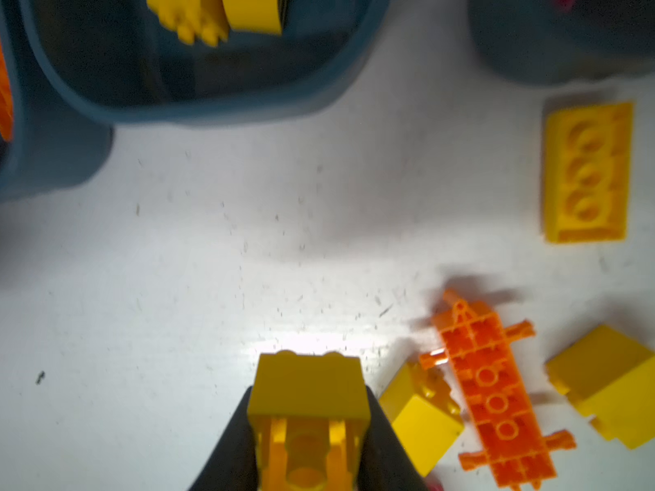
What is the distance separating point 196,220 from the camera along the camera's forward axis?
189mm

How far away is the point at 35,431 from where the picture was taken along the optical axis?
242mm

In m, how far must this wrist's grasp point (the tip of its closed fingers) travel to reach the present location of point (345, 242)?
0.100

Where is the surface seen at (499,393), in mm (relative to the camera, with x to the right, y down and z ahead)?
(94, 76, 161)

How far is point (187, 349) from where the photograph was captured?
0.207 m

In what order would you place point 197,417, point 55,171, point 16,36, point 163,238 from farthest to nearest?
point 197,417, point 163,238, point 55,171, point 16,36

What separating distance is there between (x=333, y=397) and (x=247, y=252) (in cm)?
12.9

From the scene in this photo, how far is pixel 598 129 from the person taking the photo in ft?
0.472

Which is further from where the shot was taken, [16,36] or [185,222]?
[185,222]

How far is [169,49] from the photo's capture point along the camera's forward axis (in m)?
0.168

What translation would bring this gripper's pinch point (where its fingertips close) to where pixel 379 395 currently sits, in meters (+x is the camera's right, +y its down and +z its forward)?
(0.042, 0.047, 0.099)

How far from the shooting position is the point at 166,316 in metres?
0.204

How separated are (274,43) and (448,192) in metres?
0.134

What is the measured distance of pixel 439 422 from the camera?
0.159 m

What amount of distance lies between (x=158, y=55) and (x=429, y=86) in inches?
6.69

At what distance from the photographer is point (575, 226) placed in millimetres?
156

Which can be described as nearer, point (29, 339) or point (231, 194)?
point (231, 194)

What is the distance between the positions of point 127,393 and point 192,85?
0.232 meters

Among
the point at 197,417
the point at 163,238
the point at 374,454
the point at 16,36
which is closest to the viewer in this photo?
the point at 374,454

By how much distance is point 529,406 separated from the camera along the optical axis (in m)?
0.160

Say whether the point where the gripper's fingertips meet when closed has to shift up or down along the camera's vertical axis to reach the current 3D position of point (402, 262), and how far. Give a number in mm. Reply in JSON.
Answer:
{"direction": "up", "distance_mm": 39}

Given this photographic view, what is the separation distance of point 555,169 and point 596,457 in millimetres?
168

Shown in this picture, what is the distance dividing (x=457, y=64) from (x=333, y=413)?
17.4 centimetres

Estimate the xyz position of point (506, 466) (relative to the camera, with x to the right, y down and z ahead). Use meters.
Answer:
(0.101, 0.118, 0.168)

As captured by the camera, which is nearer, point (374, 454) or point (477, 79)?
point (374, 454)

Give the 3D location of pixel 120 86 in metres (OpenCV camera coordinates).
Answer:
(-0.119, -0.086, 0.149)

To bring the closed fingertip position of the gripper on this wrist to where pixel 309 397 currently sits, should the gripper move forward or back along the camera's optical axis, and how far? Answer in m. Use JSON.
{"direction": "back", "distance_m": 0.018}
